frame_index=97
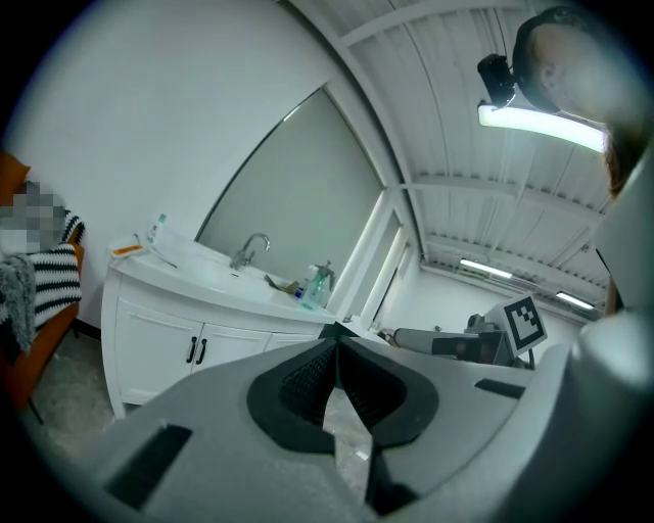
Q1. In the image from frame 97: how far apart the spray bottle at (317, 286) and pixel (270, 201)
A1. That's roughly 29.2 in.

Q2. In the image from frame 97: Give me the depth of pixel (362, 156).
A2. The camera is 65.1 in from pixel (362, 156).

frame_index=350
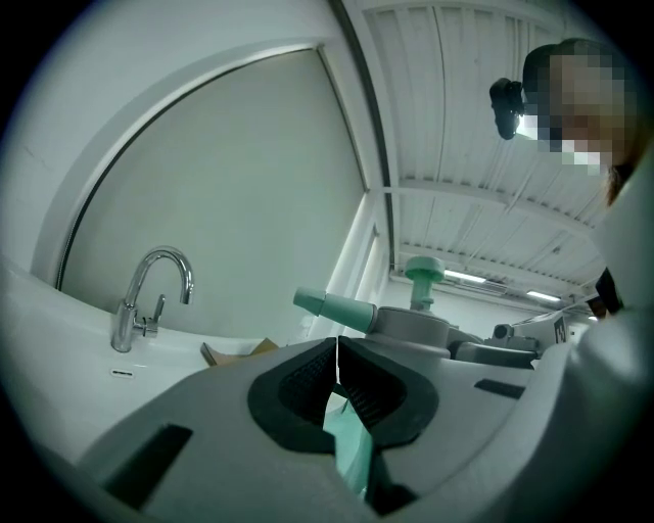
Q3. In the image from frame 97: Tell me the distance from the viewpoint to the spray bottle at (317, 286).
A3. The spray bottle at (317, 286) sits about 35.4 in away.

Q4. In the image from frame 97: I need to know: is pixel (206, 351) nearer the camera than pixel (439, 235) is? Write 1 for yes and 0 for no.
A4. 1

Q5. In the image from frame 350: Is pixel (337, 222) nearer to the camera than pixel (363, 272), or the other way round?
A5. Pretty sure it's pixel (337, 222).

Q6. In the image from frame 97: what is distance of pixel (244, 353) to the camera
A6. Close to 22.0 in.

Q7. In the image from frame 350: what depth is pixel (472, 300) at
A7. The camera is 133.7 in from pixel (472, 300).

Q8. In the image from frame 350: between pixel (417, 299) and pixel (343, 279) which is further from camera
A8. The more distant is pixel (343, 279).

